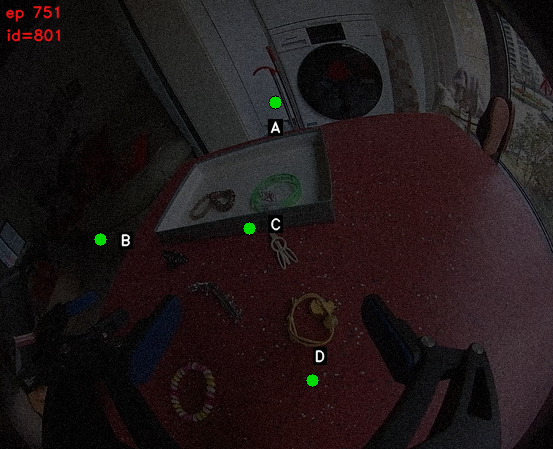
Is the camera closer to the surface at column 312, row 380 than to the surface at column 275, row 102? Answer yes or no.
yes
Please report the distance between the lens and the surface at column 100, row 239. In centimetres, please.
Around 119 cm.
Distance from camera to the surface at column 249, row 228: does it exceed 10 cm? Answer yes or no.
yes
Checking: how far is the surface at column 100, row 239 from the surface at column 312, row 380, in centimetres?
It's about 165 cm.
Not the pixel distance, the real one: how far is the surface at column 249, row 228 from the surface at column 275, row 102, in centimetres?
The distance is about 118 cm.
